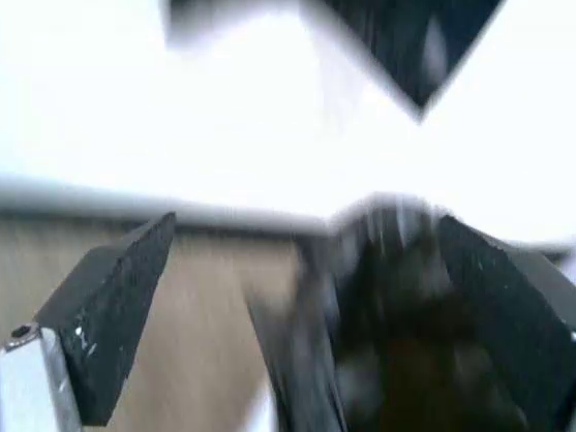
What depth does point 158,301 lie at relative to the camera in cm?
49.8

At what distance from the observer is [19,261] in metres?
0.405

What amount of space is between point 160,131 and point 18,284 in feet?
0.825

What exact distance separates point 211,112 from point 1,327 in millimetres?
356

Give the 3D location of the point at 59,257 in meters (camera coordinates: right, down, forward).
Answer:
(-0.298, 0.041, 0.422)

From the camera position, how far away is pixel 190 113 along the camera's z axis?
36.5 centimetres

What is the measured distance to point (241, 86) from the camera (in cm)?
36.5

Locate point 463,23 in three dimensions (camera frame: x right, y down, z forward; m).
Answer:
(0.153, -0.126, 0.296)

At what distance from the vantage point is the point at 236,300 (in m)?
0.539

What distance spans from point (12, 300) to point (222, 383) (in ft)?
0.937

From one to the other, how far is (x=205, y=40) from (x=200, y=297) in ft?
1.002

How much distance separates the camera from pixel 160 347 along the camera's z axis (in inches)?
18.09

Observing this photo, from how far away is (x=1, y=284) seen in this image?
0.406m

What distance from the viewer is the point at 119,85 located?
13.07 inches

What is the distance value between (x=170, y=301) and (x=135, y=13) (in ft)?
1.037

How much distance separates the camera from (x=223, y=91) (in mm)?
362

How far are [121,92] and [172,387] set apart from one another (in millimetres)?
285

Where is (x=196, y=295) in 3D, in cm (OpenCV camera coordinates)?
(-14.5, 9.5, 52.4)
